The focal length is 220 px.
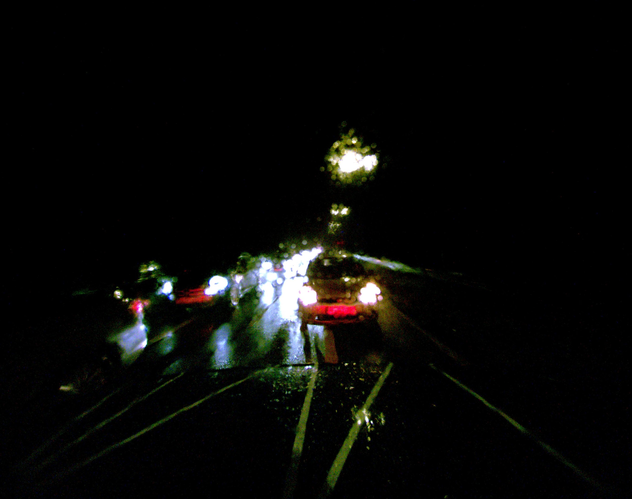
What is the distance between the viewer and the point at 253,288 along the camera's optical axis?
8.09 meters

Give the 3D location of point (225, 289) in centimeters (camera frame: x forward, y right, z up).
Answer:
(601, -247, -101)

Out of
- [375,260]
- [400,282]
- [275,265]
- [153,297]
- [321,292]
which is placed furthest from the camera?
[375,260]

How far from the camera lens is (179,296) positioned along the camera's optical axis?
5.54 m

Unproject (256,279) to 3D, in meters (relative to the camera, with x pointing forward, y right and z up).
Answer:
(8.75, -2.40, -1.10)

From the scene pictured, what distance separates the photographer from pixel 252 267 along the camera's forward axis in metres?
8.81

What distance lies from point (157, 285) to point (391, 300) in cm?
652

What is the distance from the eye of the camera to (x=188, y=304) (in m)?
5.57

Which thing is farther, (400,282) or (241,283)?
(400,282)

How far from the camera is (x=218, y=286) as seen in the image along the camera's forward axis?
583cm

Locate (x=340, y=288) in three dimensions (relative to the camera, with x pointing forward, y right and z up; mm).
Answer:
(4468, 470, -735)

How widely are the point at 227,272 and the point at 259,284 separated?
1.32 metres

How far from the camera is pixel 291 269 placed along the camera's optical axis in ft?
45.6

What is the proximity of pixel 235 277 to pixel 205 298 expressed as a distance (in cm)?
117

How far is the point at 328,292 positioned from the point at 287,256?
38.4ft

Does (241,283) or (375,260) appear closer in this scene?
(241,283)

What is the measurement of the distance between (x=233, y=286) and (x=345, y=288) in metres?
3.48

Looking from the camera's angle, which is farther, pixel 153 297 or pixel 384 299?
pixel 384 299

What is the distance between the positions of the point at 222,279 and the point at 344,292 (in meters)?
3.56

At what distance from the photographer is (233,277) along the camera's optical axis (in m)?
6.70

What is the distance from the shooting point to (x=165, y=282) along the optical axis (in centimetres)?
545

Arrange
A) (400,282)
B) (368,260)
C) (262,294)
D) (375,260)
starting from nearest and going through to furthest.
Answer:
(262,294) → (400,282) → (375,260) → (368,260)

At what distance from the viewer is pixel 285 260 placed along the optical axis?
13648 mm
